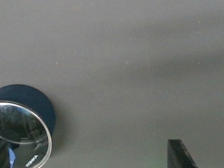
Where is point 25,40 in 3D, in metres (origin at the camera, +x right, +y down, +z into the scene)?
(-0.175, -0.087, 0.535)

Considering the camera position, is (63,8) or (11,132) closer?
(63,8)

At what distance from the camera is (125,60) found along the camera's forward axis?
0.555 m

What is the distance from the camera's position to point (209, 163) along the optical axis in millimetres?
673

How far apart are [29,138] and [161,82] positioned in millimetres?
296

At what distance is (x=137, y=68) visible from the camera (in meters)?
0.562

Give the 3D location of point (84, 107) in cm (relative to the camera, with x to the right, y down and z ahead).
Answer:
(-5.9, 5.0, 60.3)

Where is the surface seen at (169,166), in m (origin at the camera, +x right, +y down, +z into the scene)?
(0.031, 0.044, 0.154)

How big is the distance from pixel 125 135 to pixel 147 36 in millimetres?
237

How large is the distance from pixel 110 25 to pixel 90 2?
5.9 cm

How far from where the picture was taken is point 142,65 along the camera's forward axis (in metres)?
0.560

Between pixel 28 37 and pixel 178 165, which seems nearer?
pixel 178 165

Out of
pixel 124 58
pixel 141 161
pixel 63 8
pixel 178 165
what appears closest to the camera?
pixel 178 165

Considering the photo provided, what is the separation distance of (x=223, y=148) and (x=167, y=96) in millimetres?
197

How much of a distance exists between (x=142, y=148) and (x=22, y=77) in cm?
31.9

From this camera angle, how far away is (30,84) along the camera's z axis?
1.897 feet

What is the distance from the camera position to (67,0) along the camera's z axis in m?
0.500

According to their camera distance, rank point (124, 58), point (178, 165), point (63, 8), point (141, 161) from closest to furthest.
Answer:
point (178, 165) → point (63, 8) → point (124, 58) → point (141, 161)

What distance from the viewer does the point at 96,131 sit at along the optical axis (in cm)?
63.1

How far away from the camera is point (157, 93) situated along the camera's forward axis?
1.931 feet

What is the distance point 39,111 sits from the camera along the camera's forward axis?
1.788 feet

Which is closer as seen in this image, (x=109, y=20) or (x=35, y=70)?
(x=109, y=20)
